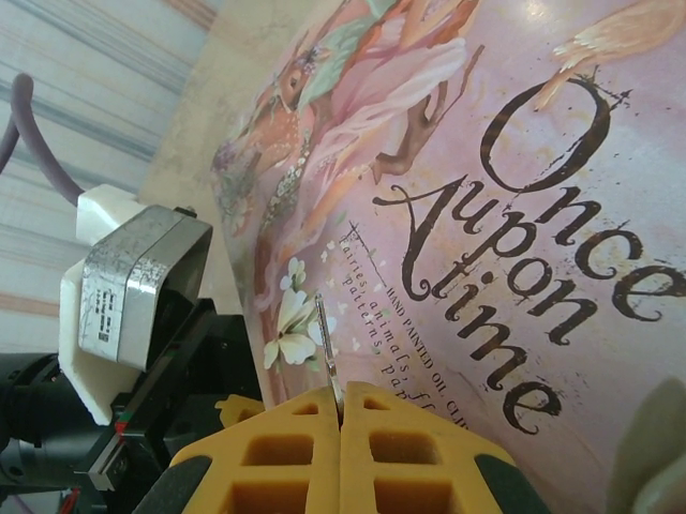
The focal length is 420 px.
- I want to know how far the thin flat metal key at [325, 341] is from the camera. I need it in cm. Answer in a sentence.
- The image puts the thin flat metal key at [325, 341] at a depth of 11.9cm.
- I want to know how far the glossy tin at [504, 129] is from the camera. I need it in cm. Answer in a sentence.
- The image puts the glossy tin at [504, 129] at a depth of 9.7cm.
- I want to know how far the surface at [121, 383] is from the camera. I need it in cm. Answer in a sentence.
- The image puts the surface at [121, 383] at a depth of 15.5cm.
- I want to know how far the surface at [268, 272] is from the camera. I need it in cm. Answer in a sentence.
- The image puts the surface at [268, 272] at a depth of 15.1cm.
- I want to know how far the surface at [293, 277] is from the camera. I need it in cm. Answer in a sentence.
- The image puts the surface at [293, 277] at a depth of 14.0cm.
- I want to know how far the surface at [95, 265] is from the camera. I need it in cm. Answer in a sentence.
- The image puts the surface at [95, 265] at a depth of 12.0cm.
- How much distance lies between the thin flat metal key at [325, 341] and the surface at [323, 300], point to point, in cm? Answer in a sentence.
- The surface at [323, 300] lies at a distance from the thin flat metal key at [325, 341] of about 1.3cm.
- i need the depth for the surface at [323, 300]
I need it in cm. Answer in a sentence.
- From the lens, the surface at [323, 300] is about 12.7cm away.
